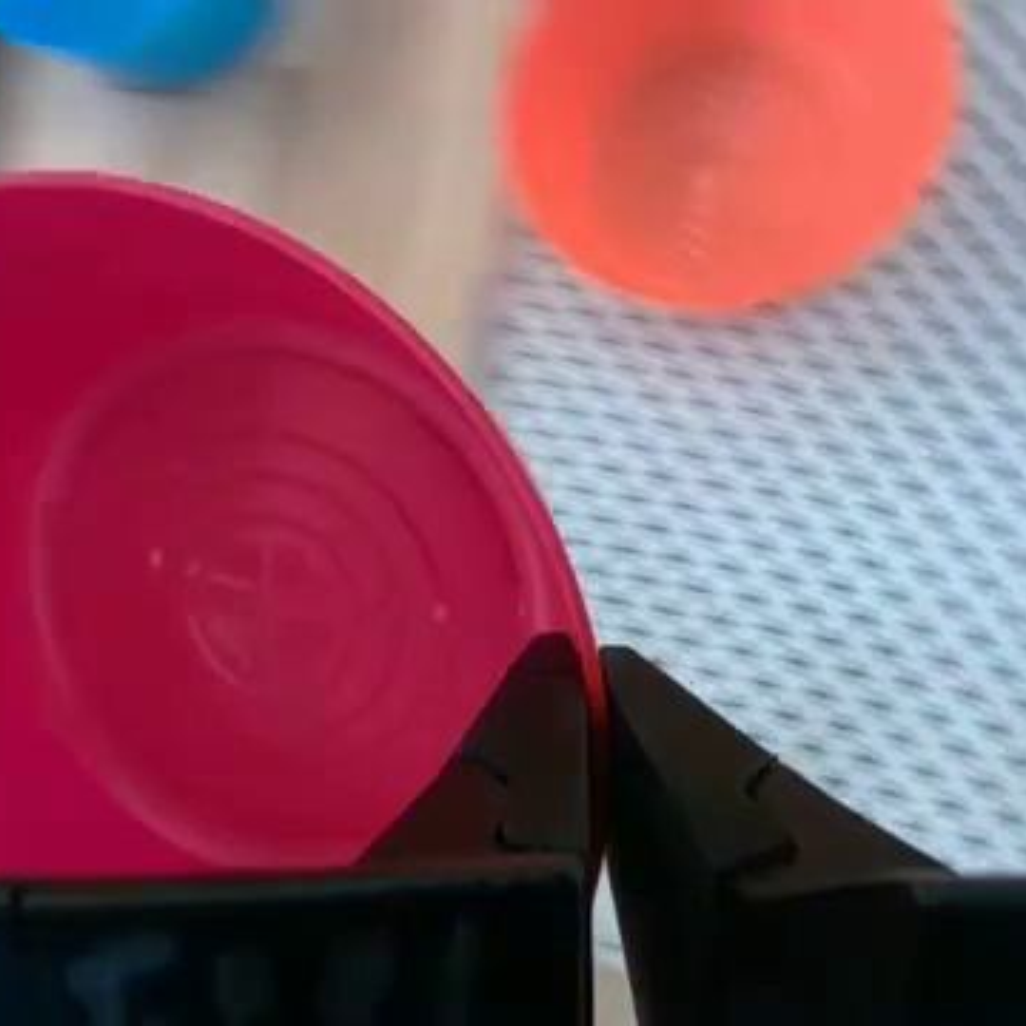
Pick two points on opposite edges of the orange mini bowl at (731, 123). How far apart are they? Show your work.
Actual span ≈ 12.6 cm
Edge pixels: (508, 156), (941, 156)
Span in the image = 941 - 508 = 433 px
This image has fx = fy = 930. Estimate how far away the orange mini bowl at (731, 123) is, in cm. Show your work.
Distance = focal length * actual span / span in the image = 930 * 12.6 / 433 = 27.1 cm
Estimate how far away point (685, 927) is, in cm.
6.9
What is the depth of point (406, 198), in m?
0.31
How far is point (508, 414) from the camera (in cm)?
29.6
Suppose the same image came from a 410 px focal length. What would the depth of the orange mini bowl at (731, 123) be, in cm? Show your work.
Distance = focal length * actual span / span in the image = 410 * 12.6 / 433 = 11.9 cm
